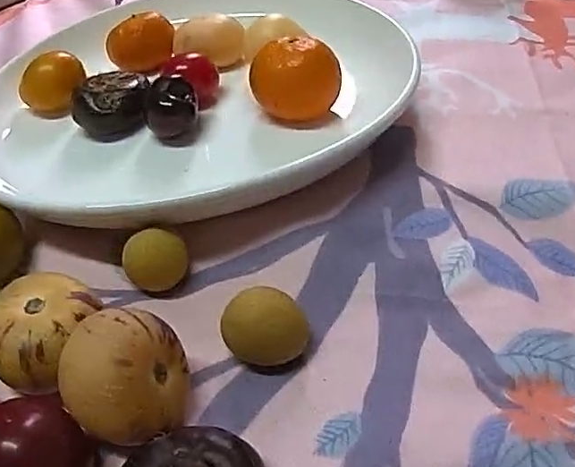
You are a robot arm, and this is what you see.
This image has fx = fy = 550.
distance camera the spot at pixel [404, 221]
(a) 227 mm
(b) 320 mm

a

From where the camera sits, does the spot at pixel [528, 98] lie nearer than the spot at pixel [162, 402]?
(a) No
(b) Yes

a

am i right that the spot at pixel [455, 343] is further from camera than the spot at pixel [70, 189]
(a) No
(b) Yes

a

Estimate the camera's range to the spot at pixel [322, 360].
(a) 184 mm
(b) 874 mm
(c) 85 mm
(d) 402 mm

a

